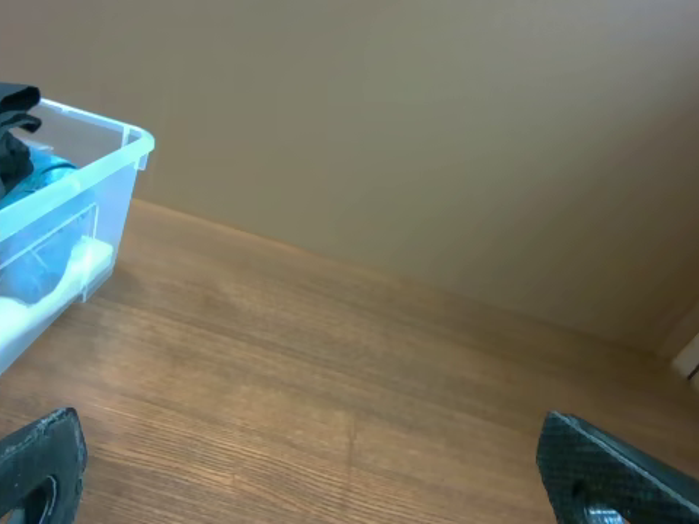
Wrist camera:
How far from the spot at pixel (658, 318) is the spot at pixel (689, 427)? Answer in cm.
Answer:
17.9 centimetres.
how far between the spot at pixel (508, 499) and the spot at pixel (602, 374)
Answer in cm.
Answer:
30.8 centimetres.
in the picture how much farther away the spot at pixel (658, 318) is than the spot at pixel (92, 104)
Answer in cm.
Answer:
13.3 centimetres.
distance from camera to the spot at pixel (494, 290)? Answer in cm.
Answer:
66.9 centimetres.
How much farther off is the spot at pixel (689, 427) than the spot at pixel (508, 499)? Answer in cm.
Answer:
19.8 centimetres.
Range to the spot at pixel (479, 482)? Answer in cm.
Answer:
36.4 centimetres.
Find the distance between the spot at pixel (602, 374) and the camera. Answer in cm.
Answer:
59.7 centimetres.
